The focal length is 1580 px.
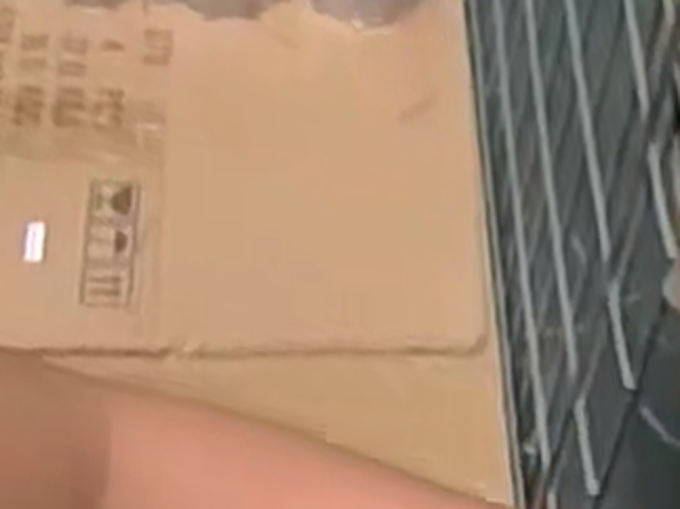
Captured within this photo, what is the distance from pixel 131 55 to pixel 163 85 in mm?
33

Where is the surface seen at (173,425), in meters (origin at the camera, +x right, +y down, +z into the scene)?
(-0.046, 0.048, 0.441)

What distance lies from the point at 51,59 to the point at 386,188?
10.15 inches

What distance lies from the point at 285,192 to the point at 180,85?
4.32 inches

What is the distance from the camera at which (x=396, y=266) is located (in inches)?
46.05

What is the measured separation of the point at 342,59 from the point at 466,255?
0.17m

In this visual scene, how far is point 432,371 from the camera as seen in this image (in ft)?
3.32

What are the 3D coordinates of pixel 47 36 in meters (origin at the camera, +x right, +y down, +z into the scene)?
(-0.209, -0.156, 1.144)

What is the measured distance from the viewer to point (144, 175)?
109.4 cm

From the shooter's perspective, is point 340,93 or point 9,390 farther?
point 340,93

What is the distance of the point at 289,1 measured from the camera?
115.3 centimetres

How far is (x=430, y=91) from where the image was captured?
1167mm

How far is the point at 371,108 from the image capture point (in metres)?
1.17

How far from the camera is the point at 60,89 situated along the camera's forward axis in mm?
1115

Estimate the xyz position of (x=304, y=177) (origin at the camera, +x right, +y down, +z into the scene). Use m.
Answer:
(-0.026, -0.057, 1.178)

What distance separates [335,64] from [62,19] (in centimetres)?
20.0

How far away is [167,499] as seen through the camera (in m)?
0.43

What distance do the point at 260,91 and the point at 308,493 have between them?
0.76 meters

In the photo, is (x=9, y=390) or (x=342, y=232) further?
(x=342, y=232)

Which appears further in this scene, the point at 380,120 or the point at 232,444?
the point at 380,120

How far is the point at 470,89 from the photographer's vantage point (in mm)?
1161
